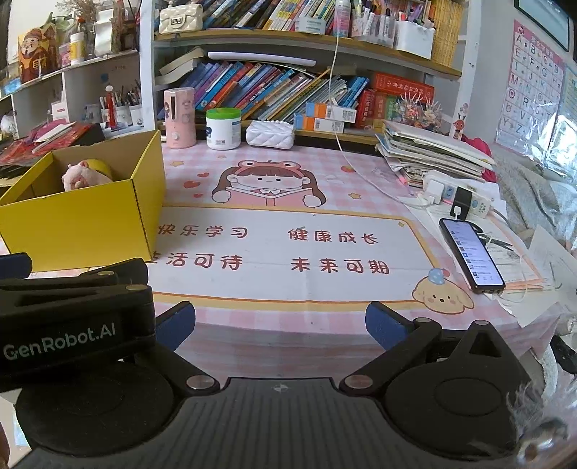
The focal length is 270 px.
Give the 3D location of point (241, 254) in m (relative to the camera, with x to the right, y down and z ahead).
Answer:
(-0.050, 0.020, 0.361)

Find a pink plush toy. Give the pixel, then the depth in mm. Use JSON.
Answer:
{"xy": [81, 175], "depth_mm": 325}

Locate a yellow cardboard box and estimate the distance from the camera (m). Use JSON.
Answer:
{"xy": [83, 220], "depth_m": 0.265}

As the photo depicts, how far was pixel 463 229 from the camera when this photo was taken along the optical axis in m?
0.408

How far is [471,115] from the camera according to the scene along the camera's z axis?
0.906 metres

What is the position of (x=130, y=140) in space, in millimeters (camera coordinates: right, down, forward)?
(-271, -180, 414)

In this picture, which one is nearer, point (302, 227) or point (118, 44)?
point (302, 227)

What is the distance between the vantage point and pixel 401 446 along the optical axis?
0.034 metres

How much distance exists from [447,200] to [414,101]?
1.311ft

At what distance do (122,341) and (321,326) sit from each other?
0.242 meters

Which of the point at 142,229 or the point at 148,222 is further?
the point at 148,222

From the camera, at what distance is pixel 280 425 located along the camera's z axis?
0.043m

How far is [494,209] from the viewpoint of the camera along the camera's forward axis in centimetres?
47.0

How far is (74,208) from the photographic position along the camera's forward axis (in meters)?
0.252

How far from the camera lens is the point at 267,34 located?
58.1cm

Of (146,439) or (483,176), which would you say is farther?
(483,176)

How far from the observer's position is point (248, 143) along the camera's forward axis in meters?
0.695

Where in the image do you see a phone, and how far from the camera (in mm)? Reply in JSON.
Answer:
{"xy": [471, 254], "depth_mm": 361}

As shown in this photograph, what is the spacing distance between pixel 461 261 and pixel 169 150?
2.374 feet

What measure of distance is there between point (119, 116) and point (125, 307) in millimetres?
1102
